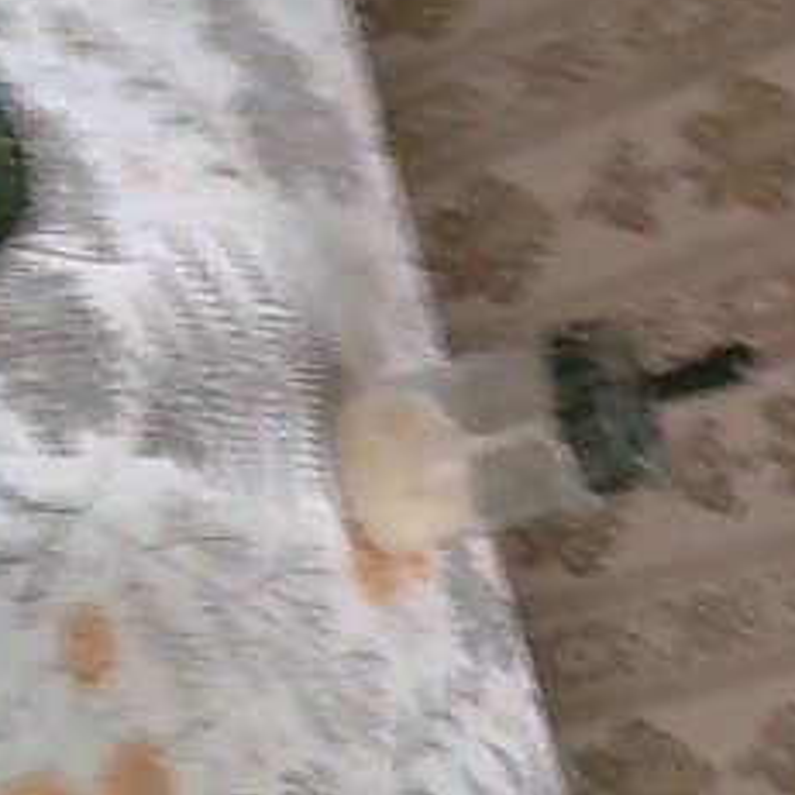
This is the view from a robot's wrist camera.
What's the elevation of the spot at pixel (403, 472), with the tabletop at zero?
2.7 centimeters

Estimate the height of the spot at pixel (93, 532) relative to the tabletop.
0.0 centimeters

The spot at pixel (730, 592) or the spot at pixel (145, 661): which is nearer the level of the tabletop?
the spot at pixel (145, 661)

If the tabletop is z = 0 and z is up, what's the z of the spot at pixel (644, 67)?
11.9 centimeters

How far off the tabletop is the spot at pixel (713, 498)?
9.3 centimeters

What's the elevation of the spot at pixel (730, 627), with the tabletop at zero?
8.4 centimeters

